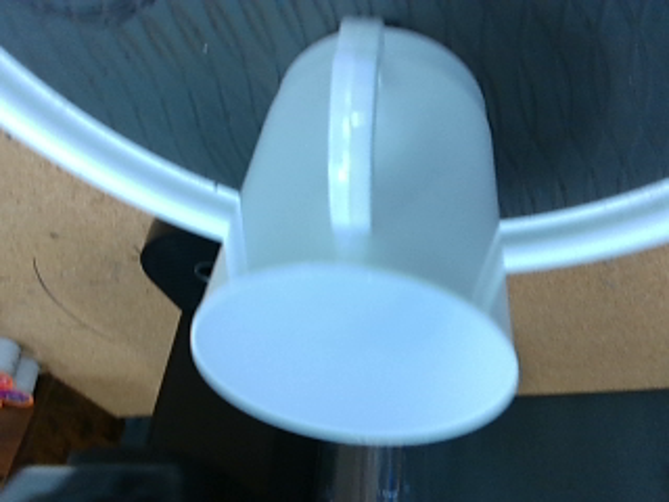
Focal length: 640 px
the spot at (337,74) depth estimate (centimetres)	11.0
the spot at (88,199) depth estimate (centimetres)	53.0
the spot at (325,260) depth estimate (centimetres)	11.9
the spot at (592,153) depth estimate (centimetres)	19.5
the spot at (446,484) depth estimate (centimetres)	71.0
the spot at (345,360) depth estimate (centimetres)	16.3
